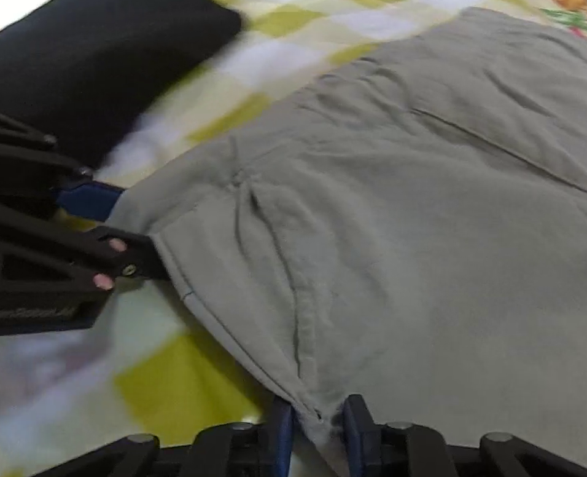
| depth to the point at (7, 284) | 11 centimeters. |
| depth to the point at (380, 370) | 14 centimeters. |
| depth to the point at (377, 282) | 15 centimeters. |
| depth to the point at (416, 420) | 13 centimeters. |
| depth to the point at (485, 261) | 16 centimeters. |
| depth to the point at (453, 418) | 13 centimeters. |
